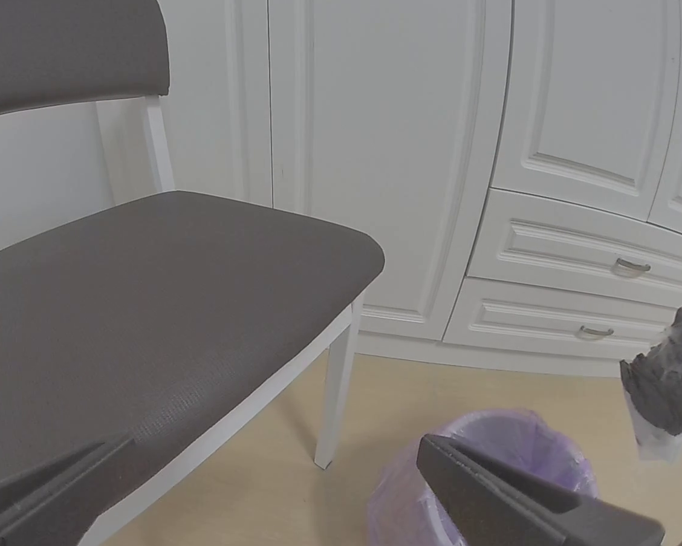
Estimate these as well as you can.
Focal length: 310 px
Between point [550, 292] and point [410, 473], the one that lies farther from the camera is point [550, 292].
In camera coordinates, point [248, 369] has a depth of 16.2 centimeters.
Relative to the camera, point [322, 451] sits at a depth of 48.0 centimeters.
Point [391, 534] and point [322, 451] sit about 22.4 centimeters from each other.
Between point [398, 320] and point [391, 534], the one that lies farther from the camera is point [398, 320].
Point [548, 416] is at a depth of 65.8 centimeters.
